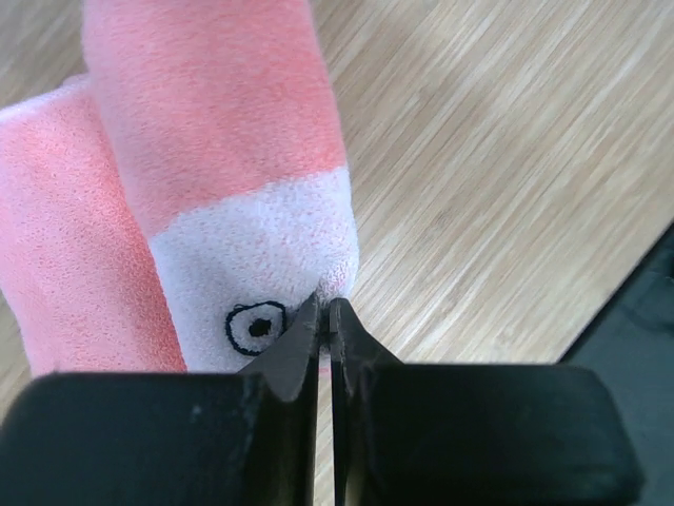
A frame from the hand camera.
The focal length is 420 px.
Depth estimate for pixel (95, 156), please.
approximately 5.6 inches
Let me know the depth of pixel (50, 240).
approximately 5.7 inches
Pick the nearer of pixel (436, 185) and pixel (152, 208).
pixel (152, 208)
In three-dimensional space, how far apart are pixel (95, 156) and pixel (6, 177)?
approximately 1.2 inches
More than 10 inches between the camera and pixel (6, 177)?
no
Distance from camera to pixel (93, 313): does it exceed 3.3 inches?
yes
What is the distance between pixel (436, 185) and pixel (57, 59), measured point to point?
approximately 5.9 inches
